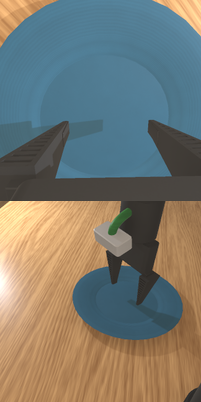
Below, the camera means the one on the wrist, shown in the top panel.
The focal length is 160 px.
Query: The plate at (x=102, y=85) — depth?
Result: Looks like 17.2 cm.
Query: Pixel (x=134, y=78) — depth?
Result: Looks like 17.1 cm.
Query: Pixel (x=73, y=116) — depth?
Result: Looks like 18.0 cm.
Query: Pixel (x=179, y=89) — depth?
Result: Looks like 17.2 cm.
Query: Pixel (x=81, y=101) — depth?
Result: Looks like 17.5 cm.
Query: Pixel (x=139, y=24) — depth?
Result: Looks like 15.0 cm.
